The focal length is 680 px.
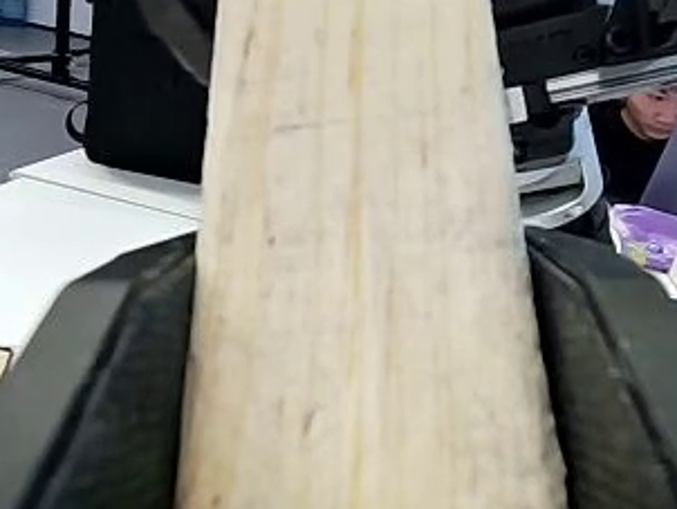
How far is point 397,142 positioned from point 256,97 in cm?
2.1

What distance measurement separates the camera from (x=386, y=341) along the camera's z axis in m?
0.076

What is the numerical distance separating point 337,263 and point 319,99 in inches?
0.98

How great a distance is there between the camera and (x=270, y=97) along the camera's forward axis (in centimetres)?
9.4

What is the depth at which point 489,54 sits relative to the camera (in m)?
0.093

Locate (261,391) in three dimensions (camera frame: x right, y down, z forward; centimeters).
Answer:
(-0.8, 1.5, 7.6)

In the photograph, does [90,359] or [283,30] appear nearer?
[90,359]

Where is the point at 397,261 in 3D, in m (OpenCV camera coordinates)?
(0.007, 0.001, 0.080)

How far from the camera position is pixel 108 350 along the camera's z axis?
6.5 centimetres

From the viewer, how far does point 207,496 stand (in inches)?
2.85

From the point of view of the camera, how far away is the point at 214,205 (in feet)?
0.289

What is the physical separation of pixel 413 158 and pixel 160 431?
4.4 cm

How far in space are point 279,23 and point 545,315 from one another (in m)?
0.056

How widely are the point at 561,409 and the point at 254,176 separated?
47mm

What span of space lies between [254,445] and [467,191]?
0.127 feet

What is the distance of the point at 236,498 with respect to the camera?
0.072 metres

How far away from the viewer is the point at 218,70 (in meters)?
0.098

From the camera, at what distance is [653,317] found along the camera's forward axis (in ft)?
0.209

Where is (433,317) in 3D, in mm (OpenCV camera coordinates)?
(11, 7, 77)

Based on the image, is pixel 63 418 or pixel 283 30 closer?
pixel 63 418
